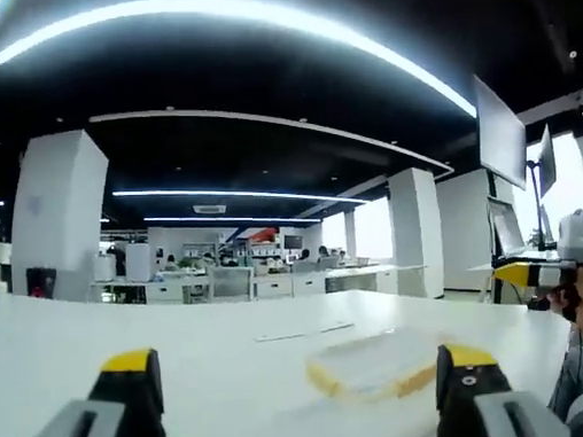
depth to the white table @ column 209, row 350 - 47.9 cm
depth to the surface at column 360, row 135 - 354.7 cm
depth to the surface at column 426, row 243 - 418.8 cm
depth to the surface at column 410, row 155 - 420.5 cm
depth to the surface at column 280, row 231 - 617.8 cm
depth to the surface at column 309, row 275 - 294.5 cm
